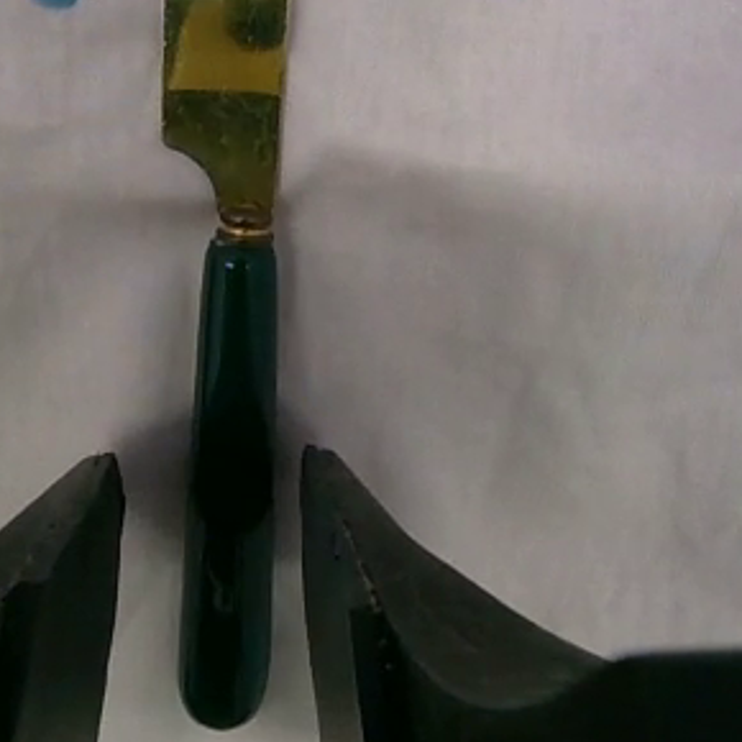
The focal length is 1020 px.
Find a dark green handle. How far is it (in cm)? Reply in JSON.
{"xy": [226, 533], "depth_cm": 15.0}
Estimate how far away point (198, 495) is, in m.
0.149
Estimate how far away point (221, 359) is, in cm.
14.1
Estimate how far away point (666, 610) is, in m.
0.156
